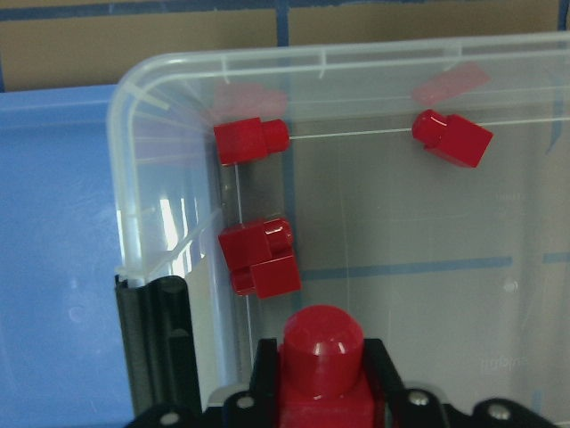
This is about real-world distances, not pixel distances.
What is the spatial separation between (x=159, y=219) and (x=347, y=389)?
134 mm

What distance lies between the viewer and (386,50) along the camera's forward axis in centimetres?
18.3

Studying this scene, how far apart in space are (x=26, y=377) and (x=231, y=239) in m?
0.24

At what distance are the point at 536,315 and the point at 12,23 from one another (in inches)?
20.87

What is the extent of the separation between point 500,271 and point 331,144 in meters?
0.20

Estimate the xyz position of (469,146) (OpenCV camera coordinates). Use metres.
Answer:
(0.145, -0.055, 0.329)

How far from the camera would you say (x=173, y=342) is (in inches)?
8.03

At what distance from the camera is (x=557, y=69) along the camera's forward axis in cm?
22.9

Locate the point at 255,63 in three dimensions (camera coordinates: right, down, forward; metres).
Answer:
(-0.014, -0.068, 0.184)

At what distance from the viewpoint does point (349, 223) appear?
14.63 inches

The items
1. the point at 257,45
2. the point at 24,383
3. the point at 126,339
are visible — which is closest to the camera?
the point at 126,339

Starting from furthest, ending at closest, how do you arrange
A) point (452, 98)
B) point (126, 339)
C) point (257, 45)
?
point (257, 45) → point (452, 98) → point (126, 339)

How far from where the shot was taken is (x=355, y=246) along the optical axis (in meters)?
0.38

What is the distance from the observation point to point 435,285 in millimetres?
386

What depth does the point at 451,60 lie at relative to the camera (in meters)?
0.19

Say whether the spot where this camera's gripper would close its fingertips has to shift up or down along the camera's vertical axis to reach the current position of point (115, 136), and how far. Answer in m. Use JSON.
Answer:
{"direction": "up", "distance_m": 0.093}

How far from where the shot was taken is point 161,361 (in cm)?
20.2

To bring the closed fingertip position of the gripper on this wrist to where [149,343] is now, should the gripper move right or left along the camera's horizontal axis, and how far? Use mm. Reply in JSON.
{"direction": "left", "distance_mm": 79}

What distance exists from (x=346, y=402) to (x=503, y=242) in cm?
32.3

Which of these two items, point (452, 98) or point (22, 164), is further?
point (22, 164)

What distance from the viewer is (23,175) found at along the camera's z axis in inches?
13.85

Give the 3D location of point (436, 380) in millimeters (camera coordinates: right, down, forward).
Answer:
(146, 160, 402)

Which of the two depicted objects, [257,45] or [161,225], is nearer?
[161,225]

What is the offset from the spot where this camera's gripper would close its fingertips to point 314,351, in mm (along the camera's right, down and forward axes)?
(-4, -16, -33)

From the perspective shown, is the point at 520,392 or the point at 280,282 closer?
the point at 280,282

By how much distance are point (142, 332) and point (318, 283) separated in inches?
8.14

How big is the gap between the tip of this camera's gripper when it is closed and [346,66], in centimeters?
12.8
